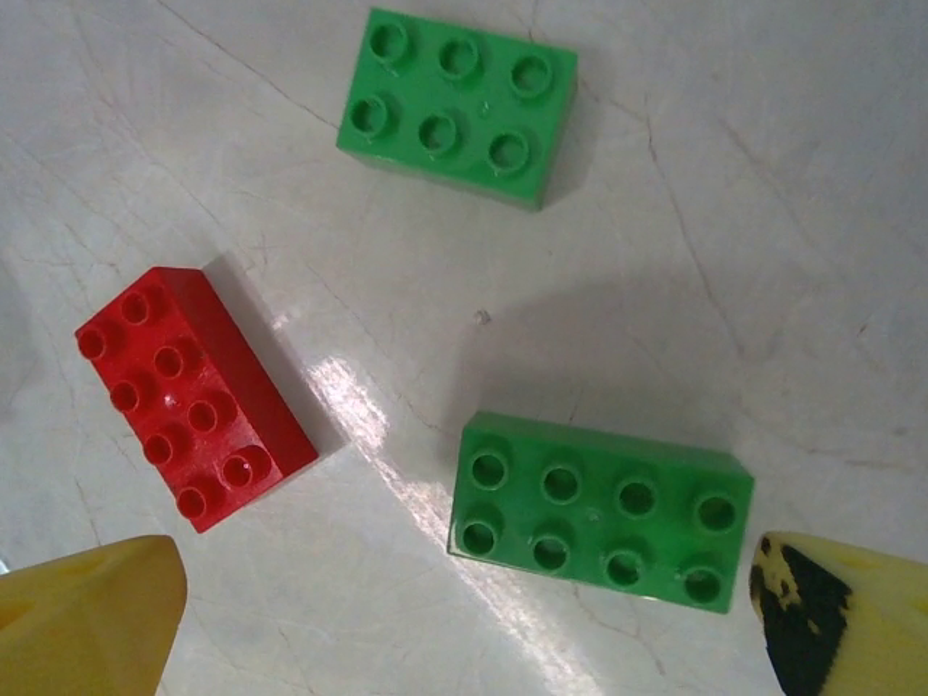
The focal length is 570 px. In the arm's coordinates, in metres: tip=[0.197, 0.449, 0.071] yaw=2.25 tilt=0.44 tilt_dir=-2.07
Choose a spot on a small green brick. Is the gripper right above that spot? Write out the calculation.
Small green brick: pixel (624, 514)
Spot straight below the gripper: (494, 495)
Offset right in the picture ≈ 0.028 m
Offset up in the picture ≈ -0.002 m
Picture right, in the arm's axes = (cos(yaw), sin(yaw)) = (cos(2.25), sin(2.25)) = (-0.628, 0.778)
Picture up, in the arm's axes = (-sin(yaw), cos(yaw)) = (-0.778, -0.628)
Move = offset right · picture right + offset up · picture up = 0.028 · (-0.628, 0.778) + (-0.002) · (-0.778, -0.628) = (-0.016, 0.023) m
Goal = tip + move = (0.197, 0.449) + (-0.016, 0.023) = (0.181, 0.472) m
Distance to move = √((-0.016)² + 0.023²) = 0.028 m
Lined up (within 0.02 m)? 0.028 ≥ 0.02, so no
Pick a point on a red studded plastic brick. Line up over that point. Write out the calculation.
Red studded plastic brick: pixel (205, 409)
Spot straight below the gripper: (494, 495)
Offset right in the picture ≈ -0.075 m
Offset up in the picture ≈ 0.018 m
Picture right, in the arm's axes = (cos(yaw), sin(yaw)) = (cos(2.25), sin(2.25)) = (-0.628, 0.778)
Picture up, in the arm's axes = (-sin(yaw), cos(yaw)) = (-0.778, -0.628)
Move = offset right · picture right + offset up · picture up = -0.075 · (-0.628, 0.778) + 0.018 · (-0.778, -0.628) = (0.033, -0.070) m
Goal = tip + move = (0.197, 0.449) + (0.033, -0.070) = (0.230, 0.379) m
Distance to move = √(0.033² + (-0.070)²) = 0.077 m
Lined up before moving (within 0.02 m)? 0.077 ≥ 0.02, so no
